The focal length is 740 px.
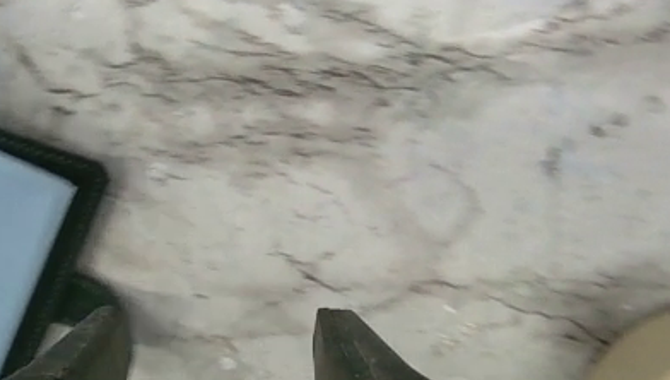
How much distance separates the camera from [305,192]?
0.255 m

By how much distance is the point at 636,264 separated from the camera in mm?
263

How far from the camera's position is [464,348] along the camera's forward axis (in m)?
0.266

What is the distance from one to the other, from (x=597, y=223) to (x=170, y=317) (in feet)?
0.497

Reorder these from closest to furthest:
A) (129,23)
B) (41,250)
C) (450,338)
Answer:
(41,250) → (129,23) → (450,338)

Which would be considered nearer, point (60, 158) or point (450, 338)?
point (60, 158)

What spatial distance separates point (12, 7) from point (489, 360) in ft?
0.671

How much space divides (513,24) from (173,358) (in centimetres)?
16.3

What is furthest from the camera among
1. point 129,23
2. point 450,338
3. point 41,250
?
point 450,338

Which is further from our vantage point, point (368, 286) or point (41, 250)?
point (368, 286)

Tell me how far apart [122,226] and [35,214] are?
40mm

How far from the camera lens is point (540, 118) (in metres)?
0.253

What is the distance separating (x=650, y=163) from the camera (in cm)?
25.6

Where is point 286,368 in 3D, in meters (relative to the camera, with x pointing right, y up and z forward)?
(-0.018, -0.065, 0.266)

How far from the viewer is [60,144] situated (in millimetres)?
249

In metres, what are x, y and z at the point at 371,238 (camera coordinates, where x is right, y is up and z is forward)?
(0.012, -0.017, 0.258)

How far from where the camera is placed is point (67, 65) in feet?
0.802

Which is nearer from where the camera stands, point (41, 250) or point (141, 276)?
point (41, 250)

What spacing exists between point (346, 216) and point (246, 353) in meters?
0.062

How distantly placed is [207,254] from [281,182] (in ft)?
0.120

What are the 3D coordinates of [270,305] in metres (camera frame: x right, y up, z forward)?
(-0.023, -0.041, 0.262)

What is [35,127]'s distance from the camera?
0.248m

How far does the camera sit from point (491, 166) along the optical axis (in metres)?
0.255
